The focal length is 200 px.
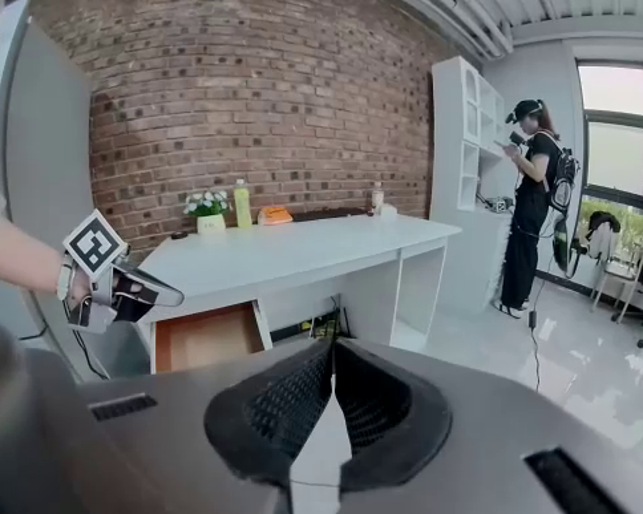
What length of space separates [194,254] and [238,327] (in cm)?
26.8

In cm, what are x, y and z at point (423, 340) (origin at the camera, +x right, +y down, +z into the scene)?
(58.5, 50.0, 105.2)

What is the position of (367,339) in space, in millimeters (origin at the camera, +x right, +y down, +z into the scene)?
(240, 444, 1023)

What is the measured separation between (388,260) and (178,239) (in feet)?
2.806

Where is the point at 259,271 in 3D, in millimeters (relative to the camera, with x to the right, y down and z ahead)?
(-145, 35, 466)

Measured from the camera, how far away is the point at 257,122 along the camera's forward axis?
824 millimetres

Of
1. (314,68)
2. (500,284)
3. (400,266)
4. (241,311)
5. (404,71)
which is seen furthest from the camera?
(500,284)

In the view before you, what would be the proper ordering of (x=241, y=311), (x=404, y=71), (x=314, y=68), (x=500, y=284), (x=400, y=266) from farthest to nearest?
1. (x=500, y=284)
2. (x=404, y=71)
3. (x=314, y=68)
4. (x=400, y=266)
5. (x=241, y=311)

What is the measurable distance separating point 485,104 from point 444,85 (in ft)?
1.547

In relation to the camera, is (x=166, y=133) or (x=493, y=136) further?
(x=493, y=136)

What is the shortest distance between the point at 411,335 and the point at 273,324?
80.0 centimetres

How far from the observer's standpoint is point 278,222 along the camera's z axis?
0.936 metres

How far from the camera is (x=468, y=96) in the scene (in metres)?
0.965

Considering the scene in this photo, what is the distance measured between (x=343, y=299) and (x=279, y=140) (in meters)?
0.935

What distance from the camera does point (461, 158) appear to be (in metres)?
1.111

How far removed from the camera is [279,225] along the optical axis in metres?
0.937

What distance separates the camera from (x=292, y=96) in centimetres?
83.9

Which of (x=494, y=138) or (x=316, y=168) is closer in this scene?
(x=316, y=168)

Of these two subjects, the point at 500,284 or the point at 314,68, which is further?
the point at 500,284

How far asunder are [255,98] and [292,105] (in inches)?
7.46

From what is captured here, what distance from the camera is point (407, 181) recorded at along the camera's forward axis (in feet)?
4.415

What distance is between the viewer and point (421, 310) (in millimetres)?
1043

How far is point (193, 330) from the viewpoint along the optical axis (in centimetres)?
54.7
